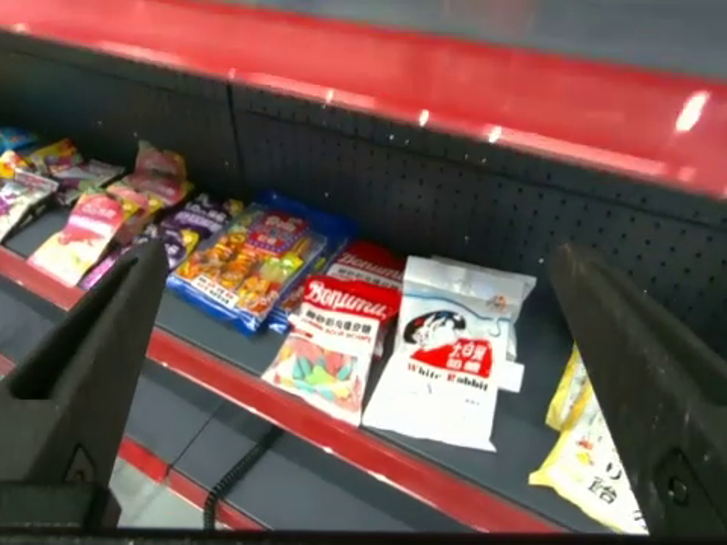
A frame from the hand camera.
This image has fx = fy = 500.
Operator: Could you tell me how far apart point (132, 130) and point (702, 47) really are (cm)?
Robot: roughly 87.0cm
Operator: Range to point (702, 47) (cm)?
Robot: roughly 23.1cm
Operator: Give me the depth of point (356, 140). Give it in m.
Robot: roughly 0.678m
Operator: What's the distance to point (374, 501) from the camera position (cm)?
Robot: roughly 89.9cm
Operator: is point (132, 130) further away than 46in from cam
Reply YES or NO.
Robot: NO
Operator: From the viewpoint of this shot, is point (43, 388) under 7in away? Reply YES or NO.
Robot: YES
